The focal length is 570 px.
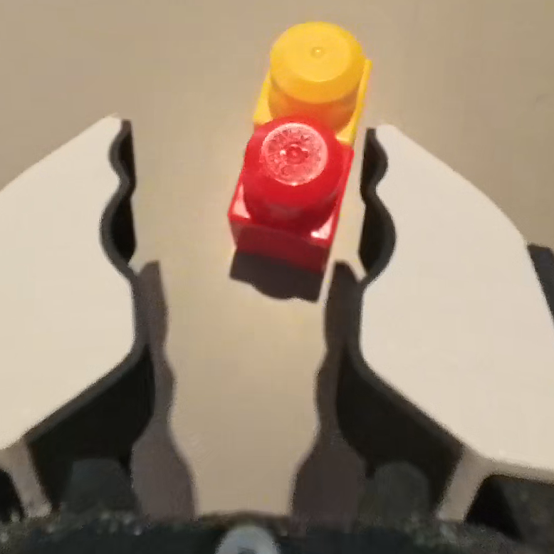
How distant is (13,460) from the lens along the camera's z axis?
0.065 m

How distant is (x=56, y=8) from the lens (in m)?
0.219

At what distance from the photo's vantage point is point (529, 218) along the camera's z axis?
0.204 m

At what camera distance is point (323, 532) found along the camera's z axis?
0.188 ft

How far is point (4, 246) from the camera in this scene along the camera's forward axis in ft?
0.285

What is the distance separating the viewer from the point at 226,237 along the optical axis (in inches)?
7.96

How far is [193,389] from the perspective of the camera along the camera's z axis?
0.193 m
